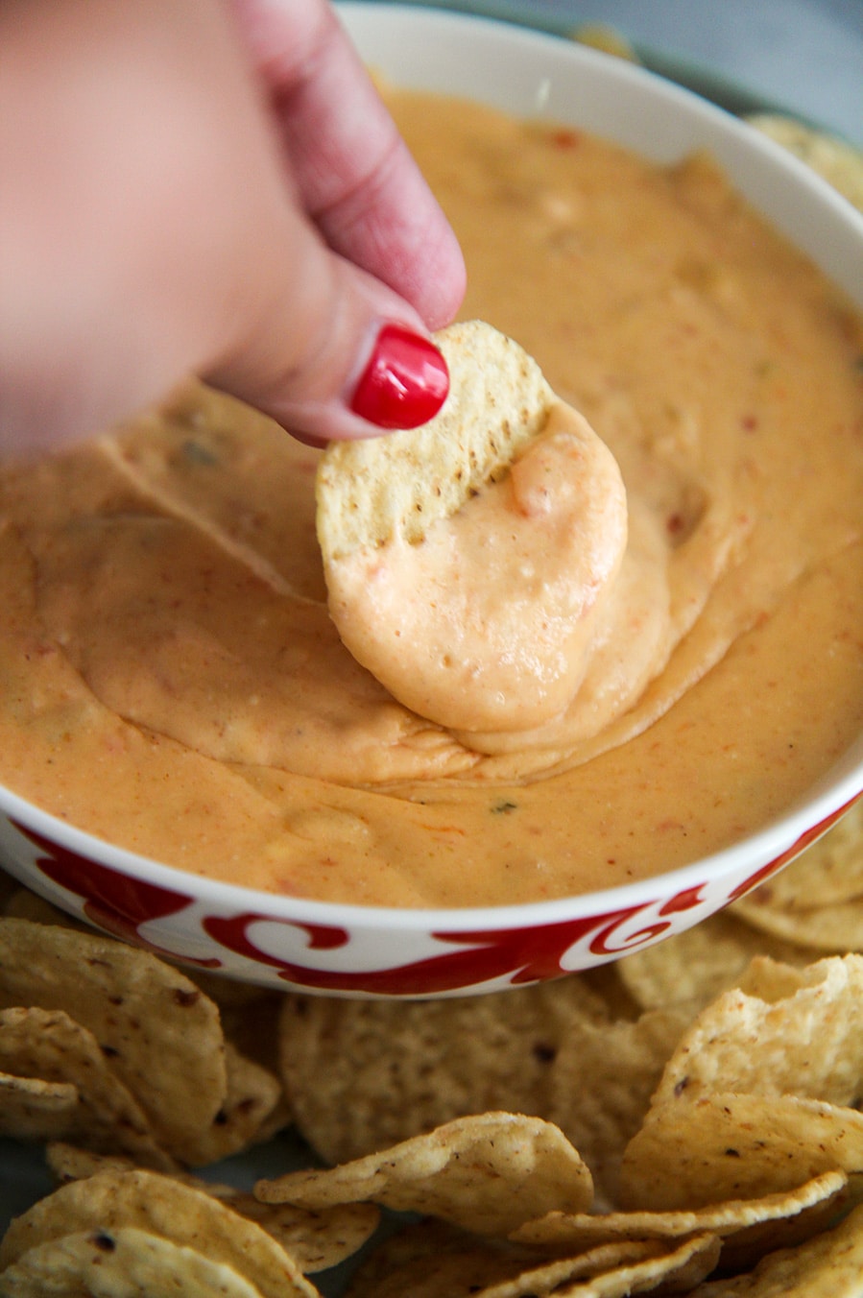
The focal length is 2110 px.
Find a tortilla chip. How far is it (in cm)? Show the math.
Position in the image: (454, 1176)
Endpoints: (254, 1189), (587, 1168)
Size in the image = √((587 - 254)² + (1189 - 1168)²) = 334 px
Real size ≈ 5.2 cm
Depth = focal length × real size / size in the image = 2110 × 5.2 / 334 = 32.9 cm
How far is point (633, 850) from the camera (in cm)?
33.6
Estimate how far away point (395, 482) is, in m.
0.333
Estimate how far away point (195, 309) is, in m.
0.242
